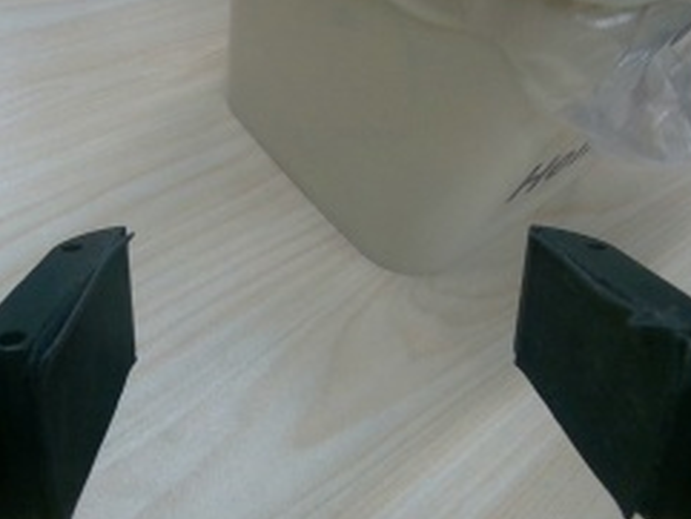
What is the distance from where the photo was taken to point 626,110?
19.1cm

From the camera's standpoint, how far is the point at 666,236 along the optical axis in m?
0.32

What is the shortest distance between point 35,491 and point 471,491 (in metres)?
0.17

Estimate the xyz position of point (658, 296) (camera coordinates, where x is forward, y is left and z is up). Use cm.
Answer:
(8.1, -3.8, -0.4)

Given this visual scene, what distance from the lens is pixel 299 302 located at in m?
0.24

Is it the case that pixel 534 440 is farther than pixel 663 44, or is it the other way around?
pixel 534 440

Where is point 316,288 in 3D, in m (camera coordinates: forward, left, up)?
(0.244, 0.012, -0.011)

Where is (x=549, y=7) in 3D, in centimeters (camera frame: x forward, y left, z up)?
(14.8, -4.7, 5.9)

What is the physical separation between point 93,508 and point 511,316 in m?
0.17

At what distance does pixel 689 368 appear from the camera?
7.1 cm

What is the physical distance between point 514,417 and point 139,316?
140mm

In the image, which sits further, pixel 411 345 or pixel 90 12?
pixel 90 12

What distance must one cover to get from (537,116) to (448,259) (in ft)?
0.27

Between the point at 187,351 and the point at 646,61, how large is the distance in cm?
17.1

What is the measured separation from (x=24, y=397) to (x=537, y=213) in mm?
266

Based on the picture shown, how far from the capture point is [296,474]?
0.20 meters

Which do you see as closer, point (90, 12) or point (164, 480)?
point (164, 480)

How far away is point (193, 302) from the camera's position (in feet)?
0.74

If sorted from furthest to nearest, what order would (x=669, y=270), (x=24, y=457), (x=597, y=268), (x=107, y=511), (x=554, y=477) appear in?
(x=669, y=270), (x=554, y=477), (x=107, y=511), (x=597, y=268), (x=24, y=457)

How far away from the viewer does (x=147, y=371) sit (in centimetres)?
20.8

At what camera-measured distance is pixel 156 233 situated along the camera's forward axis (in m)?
0.24

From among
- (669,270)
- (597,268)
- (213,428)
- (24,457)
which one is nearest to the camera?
(24,457)

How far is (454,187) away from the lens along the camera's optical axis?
0.21 metres
